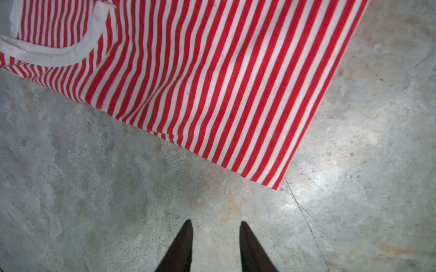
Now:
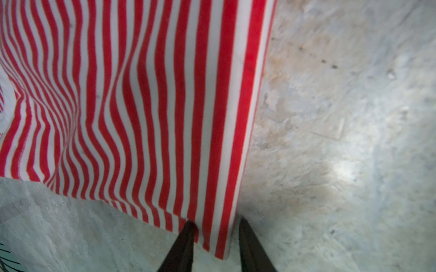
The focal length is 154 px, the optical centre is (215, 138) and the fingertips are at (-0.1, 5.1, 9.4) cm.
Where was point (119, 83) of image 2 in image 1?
[247, 50]
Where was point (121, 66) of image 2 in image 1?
[250, 39]
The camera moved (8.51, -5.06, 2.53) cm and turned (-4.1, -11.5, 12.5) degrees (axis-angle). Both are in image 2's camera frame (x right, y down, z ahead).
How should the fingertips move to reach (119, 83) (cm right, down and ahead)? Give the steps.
In image 1: (247, 50)
Lens distortion: small
Without the rotation = (247, 50) rotated by (4.1, 11.5, -12.5) degrees = (259, 21)
Shift in x = 259 − 119 = 140 px
Pixels from centre = 259 − 215 = 44 px
Depth = (focal length × move right − pixels from centre × move ahead) / shift = (154 × 8.51 − 44 × 2.53) / 140 = (1310.54 − 111.32) / 140 = 1199.22 / 140 = 8.6 cm
Right of the camera ≈ -5.4 cm
Down from the camera ≈ -2.9 cm
From the fingertips = (right, down, depth) − fingertips = (-5.4, -2.9, 8.6) − (-0.1, 5.1, 9.4) = (-5.3, -8.0, -0.8) cm
Between the fingers? no
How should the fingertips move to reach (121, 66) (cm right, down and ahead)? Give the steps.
In image 1: (250, 39)
Lens distortion: small
Without the rotation = (250, 39) rotated by (4.1, 11.5, -12.5) degrees = (260, 7)
Shift in x = 260 − 121 = 139 px
Pixels from centre = 260 − 215 = 45 px
Depth = (focal length × move right − pixels from centre × move ahead) / shift = (154 × 8.51 − 45 × 2.53) / 139 = (1310.54 − 113.85) / 139 = 1196.69 / 139 = 8.6 cm
Right of the camera ≈ -5.3 cm
Down from the camera ≈ -3.8 cm
From the fingertips = (right, down, depth) − fingertips = (-5.3, -3.8, 8.6) − (-0.1, 5.1, 9.4) = (-5.2, -8.9, -0.8) cm
Between the fingers? no
